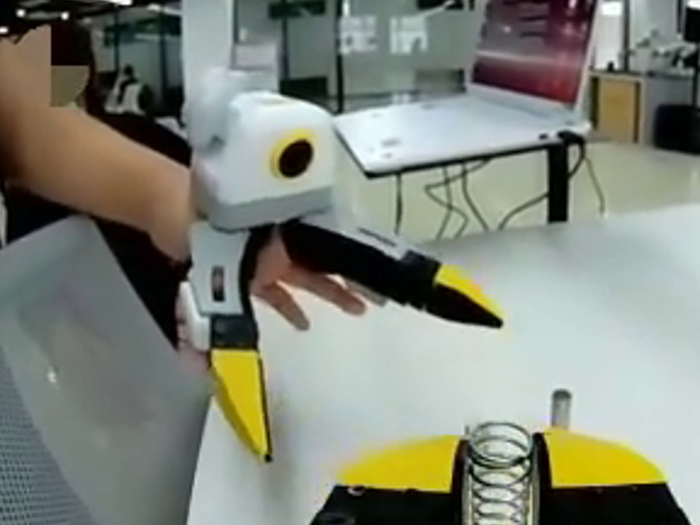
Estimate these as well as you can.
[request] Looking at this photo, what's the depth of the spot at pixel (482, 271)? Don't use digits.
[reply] Fifty-seven centimetres
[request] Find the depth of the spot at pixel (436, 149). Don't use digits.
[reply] Fifty-three centimetres
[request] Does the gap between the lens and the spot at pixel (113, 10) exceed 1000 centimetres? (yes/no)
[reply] No
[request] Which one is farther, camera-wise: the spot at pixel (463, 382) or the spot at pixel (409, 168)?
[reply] The spot at pixel (409, 168)
